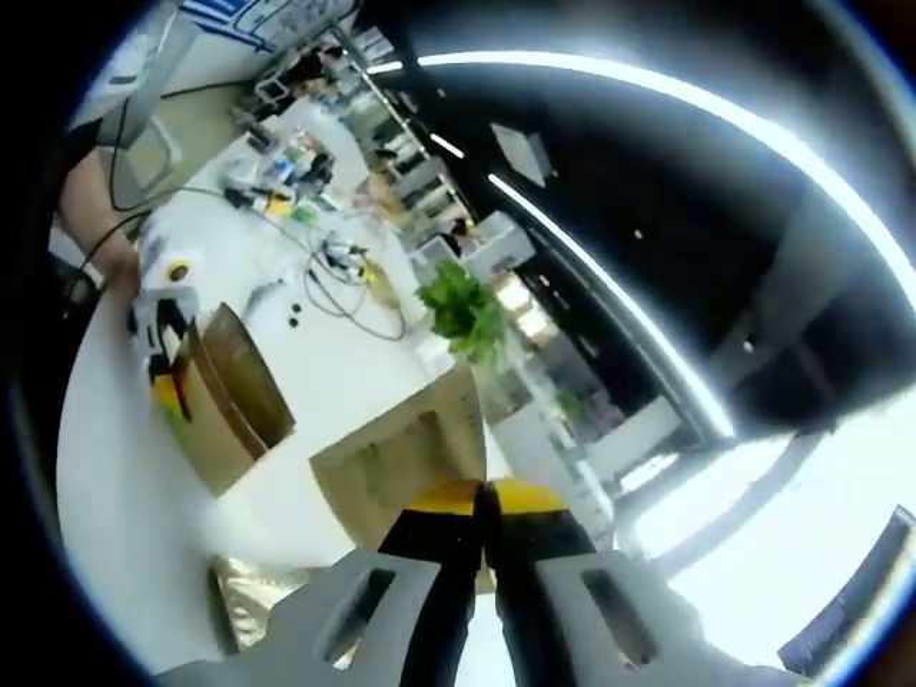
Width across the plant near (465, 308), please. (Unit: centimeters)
20.0 cm
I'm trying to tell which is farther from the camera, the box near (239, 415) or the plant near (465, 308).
the plant
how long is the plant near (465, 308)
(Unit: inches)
11.8 in
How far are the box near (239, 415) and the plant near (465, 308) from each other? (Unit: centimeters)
76.7 cm
